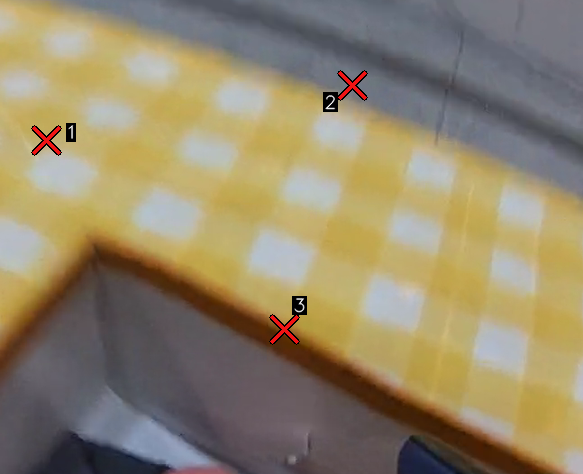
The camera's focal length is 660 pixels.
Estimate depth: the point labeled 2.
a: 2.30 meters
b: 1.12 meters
b: 1.12 meters
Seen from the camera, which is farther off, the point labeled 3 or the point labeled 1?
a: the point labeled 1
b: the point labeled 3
a: the point labeled 1
